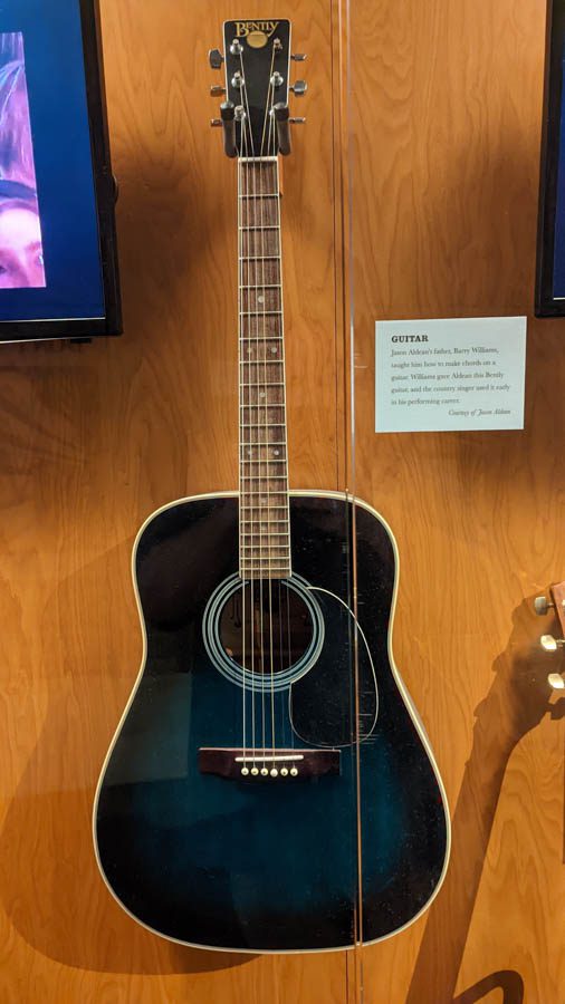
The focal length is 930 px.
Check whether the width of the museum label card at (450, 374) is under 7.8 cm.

no

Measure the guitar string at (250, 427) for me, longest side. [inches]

29.8 in

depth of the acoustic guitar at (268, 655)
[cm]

104.4 cm

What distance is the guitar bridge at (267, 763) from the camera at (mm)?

1047 mm

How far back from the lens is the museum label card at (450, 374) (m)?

1.054 m

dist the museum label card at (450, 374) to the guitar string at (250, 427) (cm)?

23.6 cm

